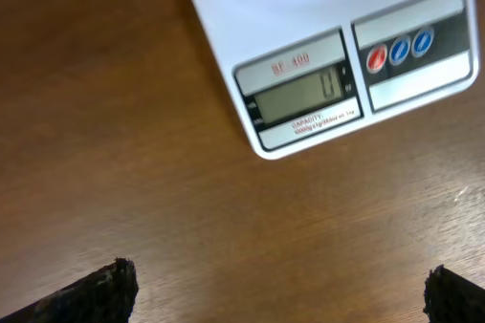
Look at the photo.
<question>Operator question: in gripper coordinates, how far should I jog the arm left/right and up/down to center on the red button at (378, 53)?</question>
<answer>56 millimeters to the right, 54 millimeters up.</answer>
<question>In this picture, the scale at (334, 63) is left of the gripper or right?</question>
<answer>Right.</answer>
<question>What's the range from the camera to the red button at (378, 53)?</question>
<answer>186 millimeters.</answer>
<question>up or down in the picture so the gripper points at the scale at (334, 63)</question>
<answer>Up.</answer>
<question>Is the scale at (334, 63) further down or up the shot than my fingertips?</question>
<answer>Up.</answer>
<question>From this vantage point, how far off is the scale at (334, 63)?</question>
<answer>186 millimeters.</answer>
